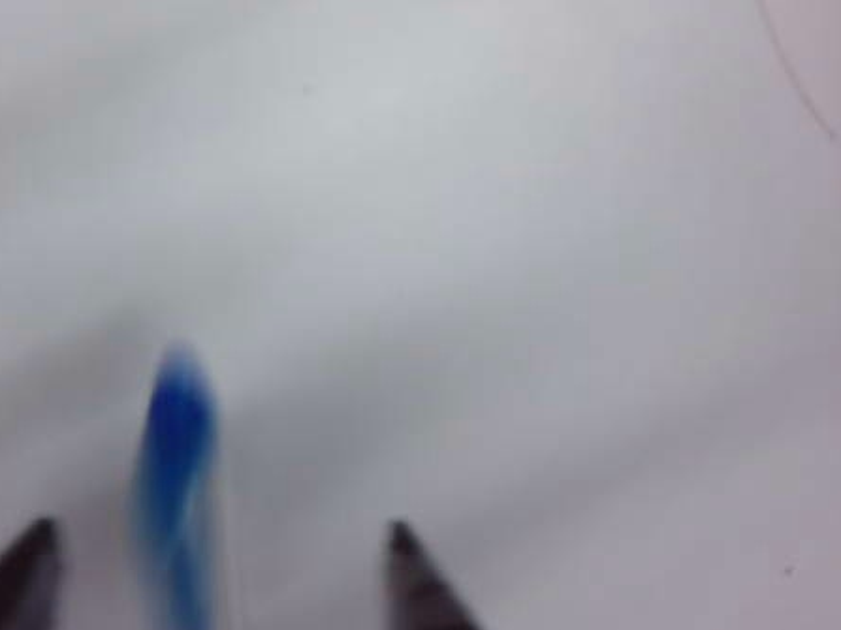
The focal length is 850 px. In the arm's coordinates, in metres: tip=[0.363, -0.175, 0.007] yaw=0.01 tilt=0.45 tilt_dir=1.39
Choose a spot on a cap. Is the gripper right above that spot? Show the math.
Cap: pixel (179, 480)
Spot straight below the gripper: (221, 404)
Error right in the image ≈ -0.007 m
Error up in the image ≈ -0.014 m
Image right, in the arm's axes = (cos(yaw), sin(yaw)) = (cos(0.01), sin(0.01)) = (1.000, 0.010)
Image up, in the arm's axes = (-sin(yaw), cos(yaw)) = (-0.010, 1.000)
Move = error right × image right + error up × image up = -0.007 × (1.000, 0.010) + (-0.014) × (-0.010, 1.000) = (-0.007, -0.014) m
Target = tip + move = (0.363, -0.175) + (-0.007, -0.014) = (0.356, -0.189) m
Length of the move = √((-0.007)² + (-0.014)²) = 0.016 m
Lined up (within 0.02 m)? 0.016 < 0.02, so yes
